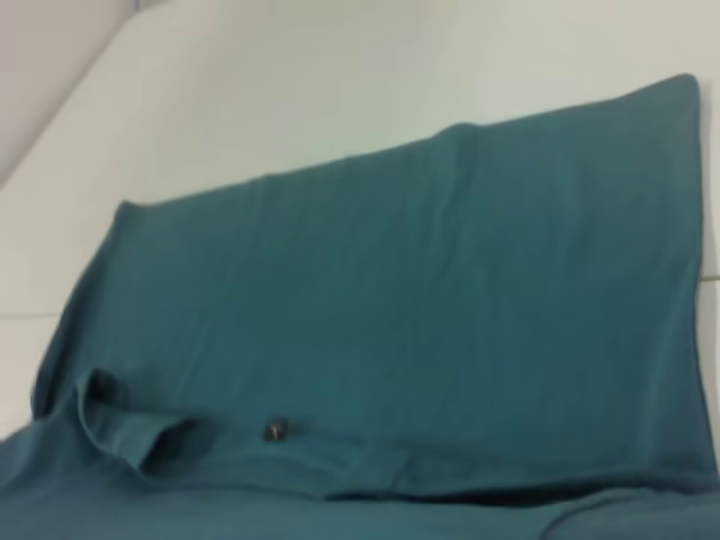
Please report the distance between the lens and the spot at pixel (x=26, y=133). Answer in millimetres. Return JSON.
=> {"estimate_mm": 939}
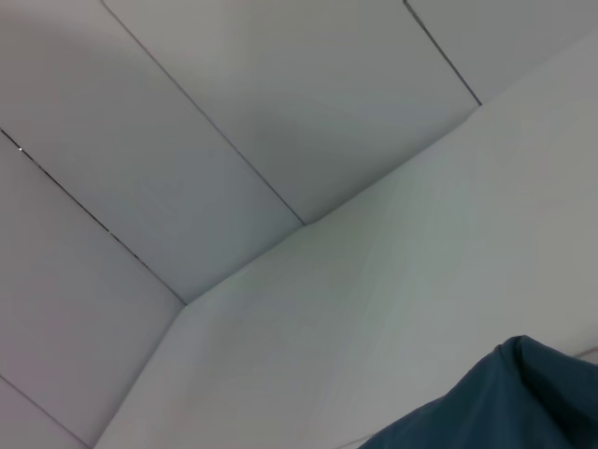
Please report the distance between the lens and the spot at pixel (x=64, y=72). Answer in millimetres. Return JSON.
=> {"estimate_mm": 1040}
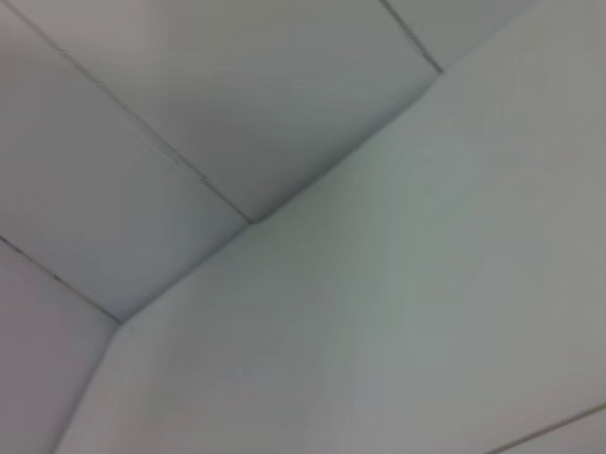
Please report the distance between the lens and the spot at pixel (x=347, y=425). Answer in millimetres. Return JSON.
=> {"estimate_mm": 485}
